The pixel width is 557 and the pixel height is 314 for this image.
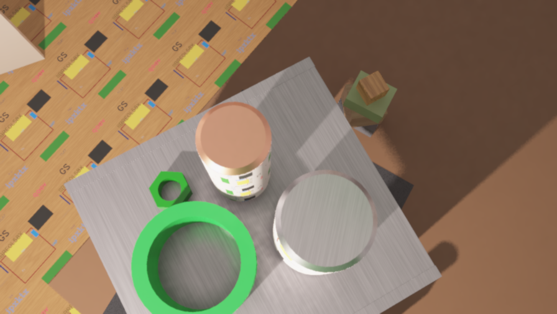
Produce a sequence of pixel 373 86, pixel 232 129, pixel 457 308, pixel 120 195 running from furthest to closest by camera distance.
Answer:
pixel 457 308
pixel 373 86
pixel 120 195
pixel 232 129

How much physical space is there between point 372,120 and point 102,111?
109.7 centimetres

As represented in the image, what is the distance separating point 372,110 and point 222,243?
13.45 inches

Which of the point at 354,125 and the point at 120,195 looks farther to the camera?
the point at 354,125

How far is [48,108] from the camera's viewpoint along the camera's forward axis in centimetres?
165.4

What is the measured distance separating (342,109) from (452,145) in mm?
185

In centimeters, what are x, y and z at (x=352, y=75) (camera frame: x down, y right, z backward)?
(-13.1, 11.9, -88.7)

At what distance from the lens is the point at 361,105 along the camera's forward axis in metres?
0.755

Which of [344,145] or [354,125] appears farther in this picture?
[354,125]

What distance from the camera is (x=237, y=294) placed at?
17.39 inches

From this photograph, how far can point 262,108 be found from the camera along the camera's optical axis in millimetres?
527

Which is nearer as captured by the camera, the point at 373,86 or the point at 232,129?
the point at 232,129

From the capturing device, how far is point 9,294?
1533 millimetres

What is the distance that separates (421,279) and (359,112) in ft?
1.093

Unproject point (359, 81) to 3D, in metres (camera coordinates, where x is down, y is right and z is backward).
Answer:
(-0.100, 0.107, -0.734)

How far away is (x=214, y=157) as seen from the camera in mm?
378

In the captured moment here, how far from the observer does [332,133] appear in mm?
523

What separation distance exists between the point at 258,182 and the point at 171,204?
94 mm

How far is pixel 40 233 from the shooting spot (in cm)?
157.2

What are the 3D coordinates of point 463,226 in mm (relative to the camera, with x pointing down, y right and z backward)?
(105, 280, -838)

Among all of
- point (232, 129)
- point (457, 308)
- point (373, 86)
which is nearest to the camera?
point (232, 129)

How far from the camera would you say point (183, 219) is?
464 millimetres

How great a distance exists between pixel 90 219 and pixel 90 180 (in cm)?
3.5
